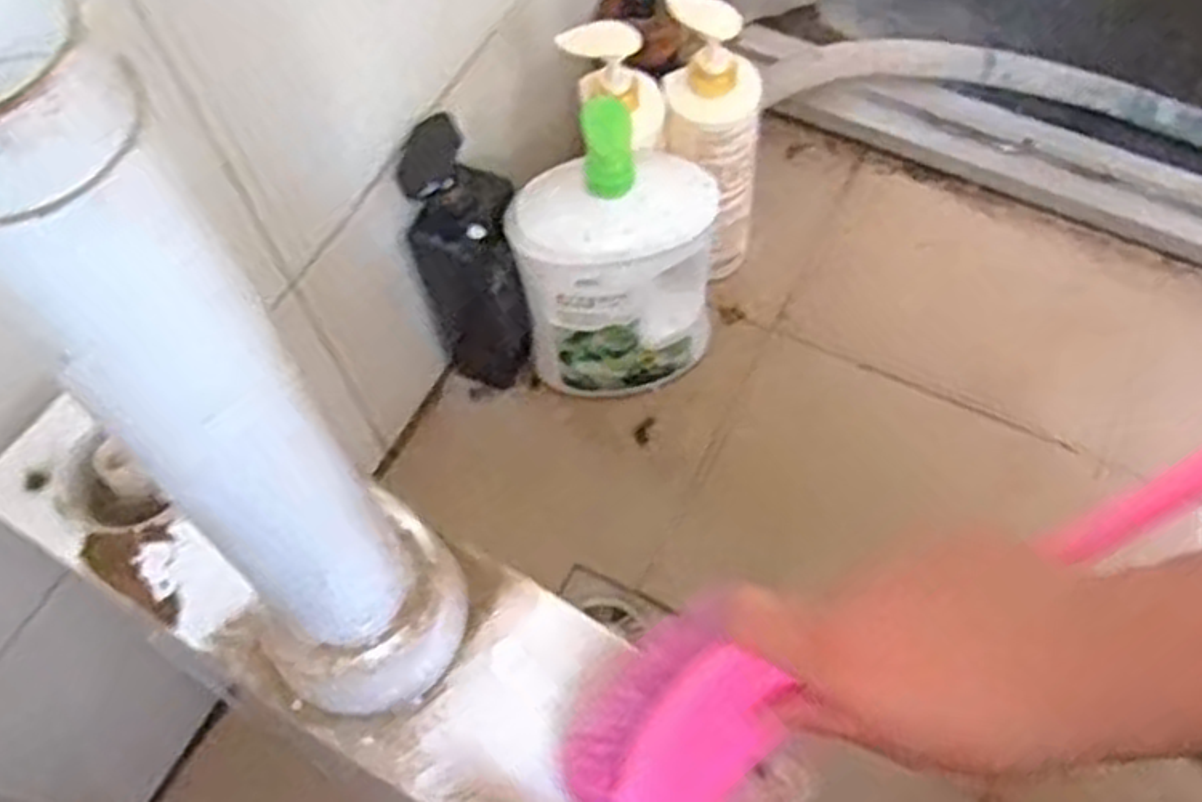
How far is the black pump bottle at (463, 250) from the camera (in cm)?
85.5
